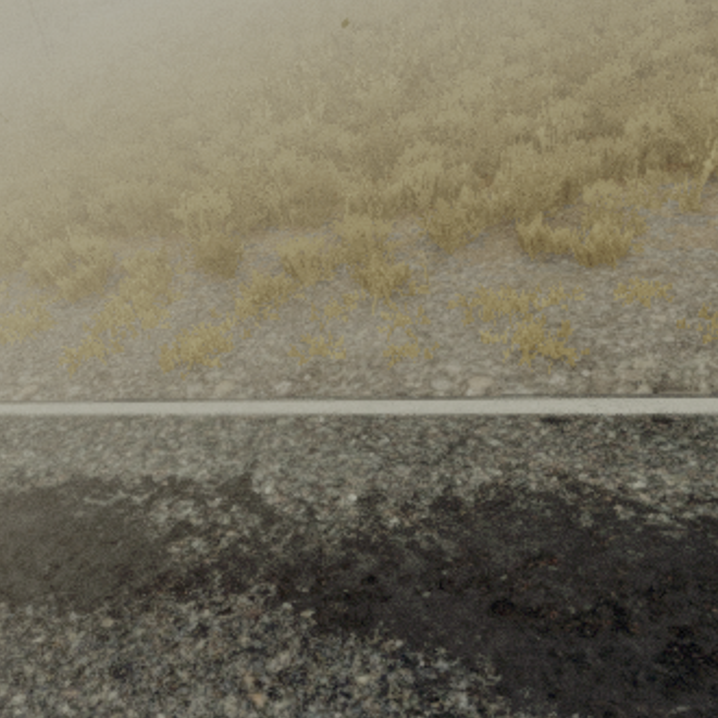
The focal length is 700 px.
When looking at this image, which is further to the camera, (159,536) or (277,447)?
(277,447)

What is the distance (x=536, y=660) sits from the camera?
3.23m

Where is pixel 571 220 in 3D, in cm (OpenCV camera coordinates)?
(192, -130, 701)

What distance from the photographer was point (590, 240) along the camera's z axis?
6.30 meters

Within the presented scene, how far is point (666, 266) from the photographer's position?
6.10 metres

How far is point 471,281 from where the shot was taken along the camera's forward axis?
6404 mm

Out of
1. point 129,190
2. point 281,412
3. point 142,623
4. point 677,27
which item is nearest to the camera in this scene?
point 142,623

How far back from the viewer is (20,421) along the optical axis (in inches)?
214

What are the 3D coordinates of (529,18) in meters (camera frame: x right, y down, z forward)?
(2.75, -5.76, 12.52)

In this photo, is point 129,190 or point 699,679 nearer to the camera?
point 699,679

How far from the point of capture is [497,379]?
519 centimetres

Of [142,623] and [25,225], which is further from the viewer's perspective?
[25,225]

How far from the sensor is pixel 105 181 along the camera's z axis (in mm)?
9690

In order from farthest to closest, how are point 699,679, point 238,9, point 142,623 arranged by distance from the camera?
point 238,9 → point 142,623 → point 699,679

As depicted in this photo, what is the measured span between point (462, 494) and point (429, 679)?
1166 mm

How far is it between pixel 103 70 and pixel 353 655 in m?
18.5

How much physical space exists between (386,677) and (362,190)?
18.4 ft

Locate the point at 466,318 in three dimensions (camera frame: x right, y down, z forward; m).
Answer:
(0.81, -0.32, 5.83)

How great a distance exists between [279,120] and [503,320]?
6723 millimetres

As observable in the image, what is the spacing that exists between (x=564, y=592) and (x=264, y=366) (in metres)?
3.10

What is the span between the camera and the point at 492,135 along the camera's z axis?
8260 mm

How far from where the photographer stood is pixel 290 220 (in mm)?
8402

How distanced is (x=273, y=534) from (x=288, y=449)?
2.50 feet
